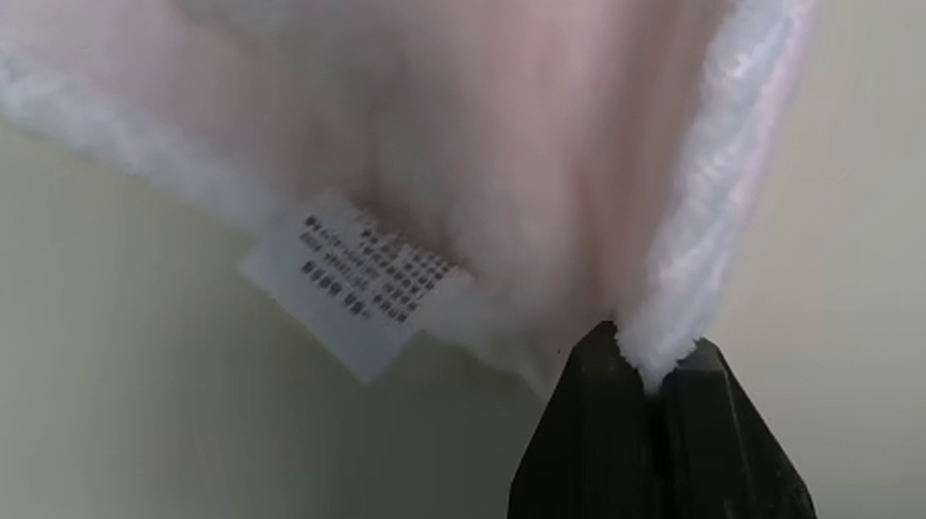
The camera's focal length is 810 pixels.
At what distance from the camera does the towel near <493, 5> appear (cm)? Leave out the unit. 12.1
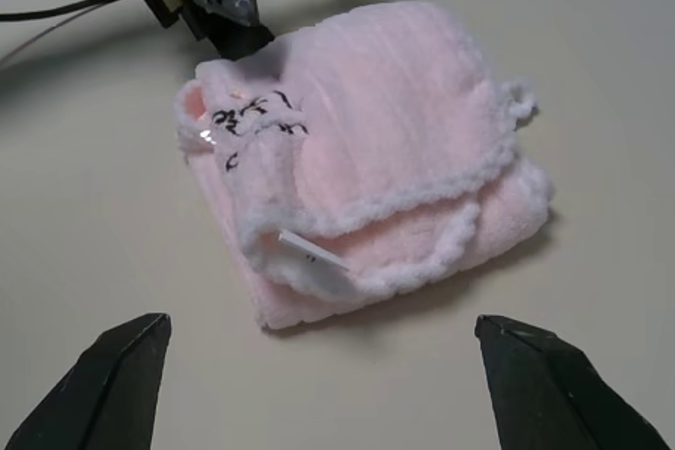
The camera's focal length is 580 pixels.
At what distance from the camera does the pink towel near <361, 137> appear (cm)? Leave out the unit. 23.4
